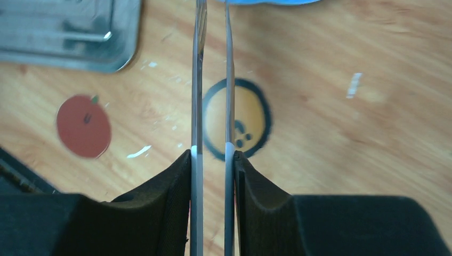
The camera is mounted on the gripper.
How far away from the fingertips is the yellow black-ringed coaster located at (250,117)? I need it in centimetres. Leave out the unit.
=> 10.9
